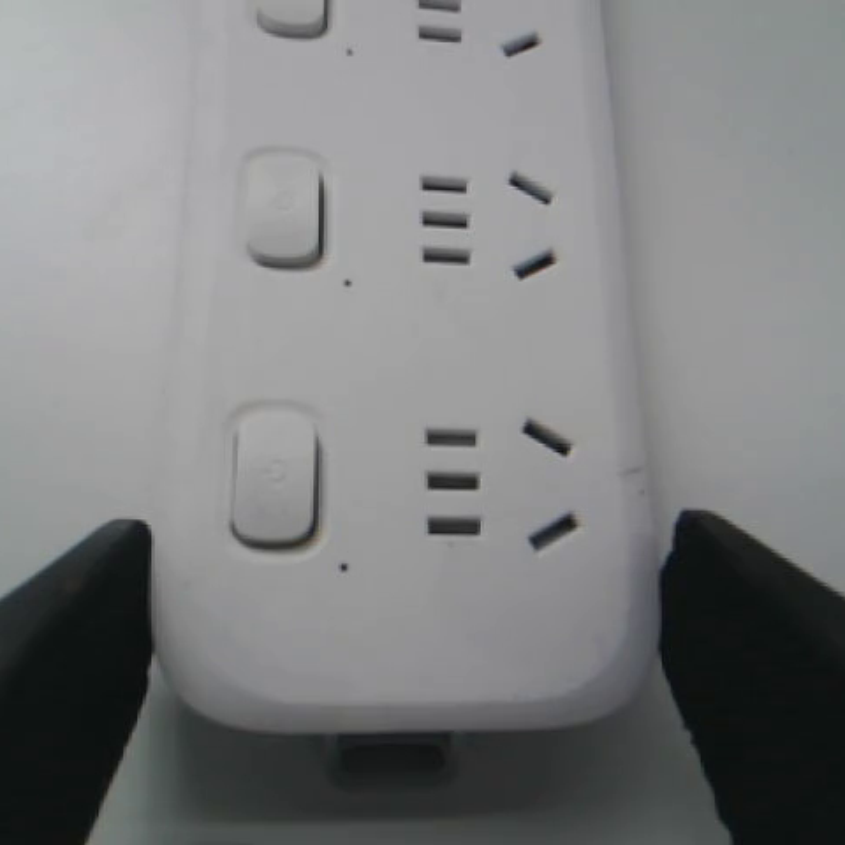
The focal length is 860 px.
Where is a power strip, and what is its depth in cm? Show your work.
Pixel: (402, 532)
Opposite edges: (176, 366), (632, 366)
Size in pixels = 632 - 176 = 456 px
Real size ≈ 6.8 cm
Distance from the camera = focal length × real size / size in pixels = 860 × 6.8 / 456 = 12.8 cm
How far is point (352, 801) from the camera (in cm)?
13.3
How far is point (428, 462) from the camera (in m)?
0.122
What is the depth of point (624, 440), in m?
0.128
